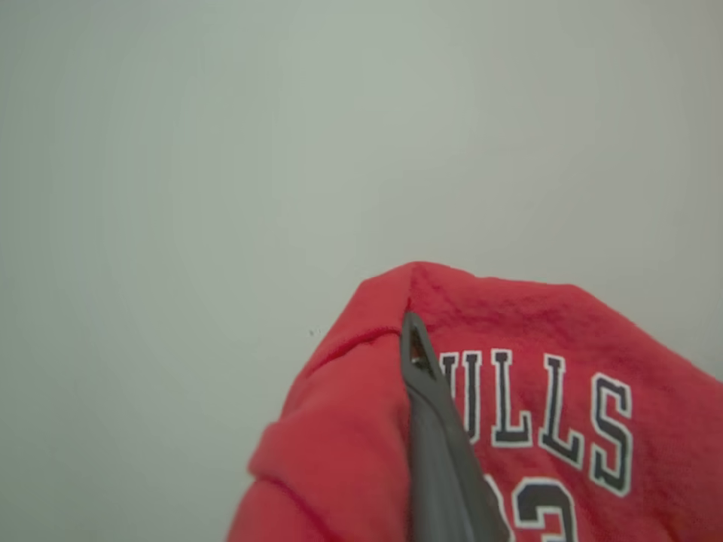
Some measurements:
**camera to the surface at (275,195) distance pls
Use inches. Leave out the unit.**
24.4

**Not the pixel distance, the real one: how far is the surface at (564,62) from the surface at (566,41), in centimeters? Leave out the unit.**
3.9

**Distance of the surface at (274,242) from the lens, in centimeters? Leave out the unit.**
61.7

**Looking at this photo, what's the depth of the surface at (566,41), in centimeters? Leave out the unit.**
64.5

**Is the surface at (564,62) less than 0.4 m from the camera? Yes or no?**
no

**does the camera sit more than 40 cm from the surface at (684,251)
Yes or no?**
yes

